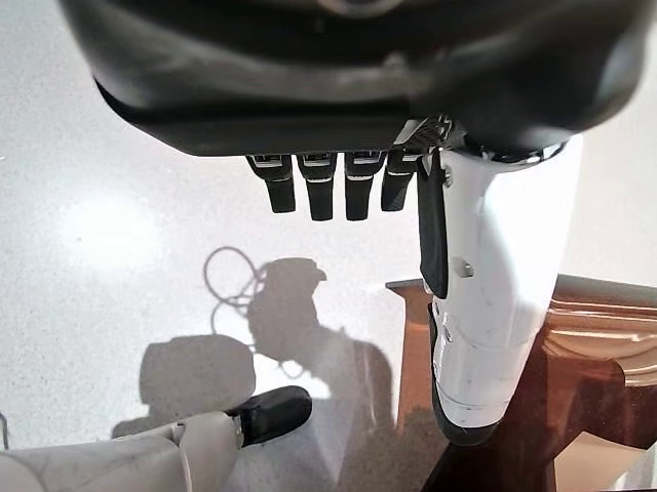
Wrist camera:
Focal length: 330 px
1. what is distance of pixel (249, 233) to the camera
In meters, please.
0.591 m
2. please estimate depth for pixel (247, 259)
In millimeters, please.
575 mm
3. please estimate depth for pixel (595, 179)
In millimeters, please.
782 mm
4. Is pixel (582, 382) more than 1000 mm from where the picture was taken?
Nope
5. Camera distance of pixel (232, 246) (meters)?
0.576 m
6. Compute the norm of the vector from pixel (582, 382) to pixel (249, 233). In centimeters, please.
66.3 cm
